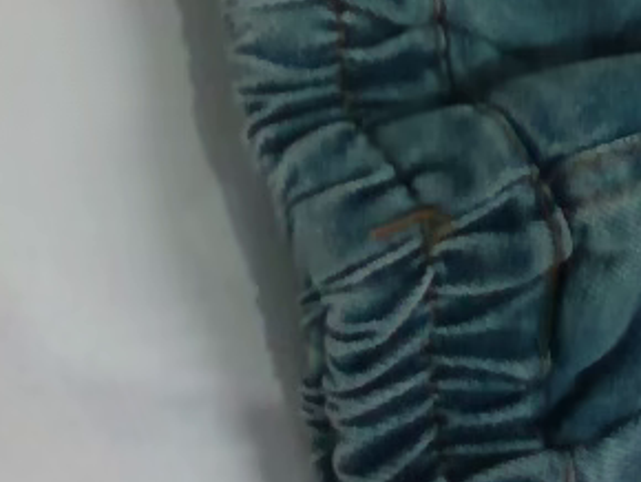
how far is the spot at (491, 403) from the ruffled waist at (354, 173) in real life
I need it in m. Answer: 0.049
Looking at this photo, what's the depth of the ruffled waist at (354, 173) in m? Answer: 0.229
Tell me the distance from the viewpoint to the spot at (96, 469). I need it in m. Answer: 0.219
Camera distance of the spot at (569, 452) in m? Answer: 0.247
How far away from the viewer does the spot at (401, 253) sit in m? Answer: 0.227
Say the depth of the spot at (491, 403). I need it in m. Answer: 0.241
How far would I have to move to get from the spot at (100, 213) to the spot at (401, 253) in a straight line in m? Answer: 0.050
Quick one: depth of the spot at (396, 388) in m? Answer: 0.229
